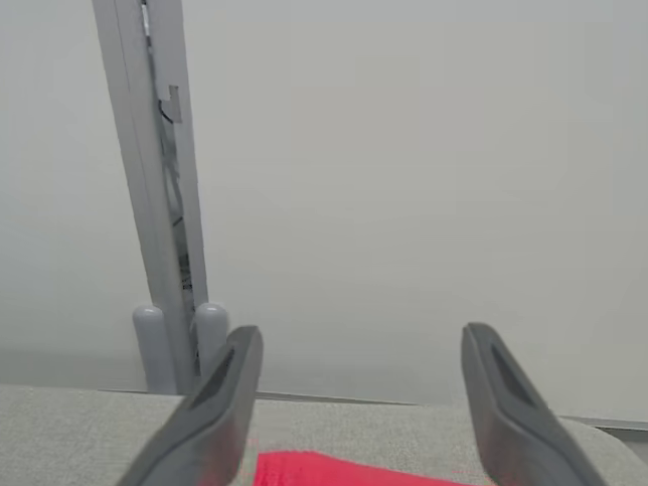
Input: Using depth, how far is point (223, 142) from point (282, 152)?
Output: 6.1 centimeters
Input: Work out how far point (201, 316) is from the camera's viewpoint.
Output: 66.4 centimeters
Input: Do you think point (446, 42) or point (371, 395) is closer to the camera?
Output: Point (446, 42)
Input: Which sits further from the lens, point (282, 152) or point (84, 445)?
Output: Point (282, 152)
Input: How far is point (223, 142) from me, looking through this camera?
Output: 53.1 centimeters
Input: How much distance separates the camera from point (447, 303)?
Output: 65.1 centimeters
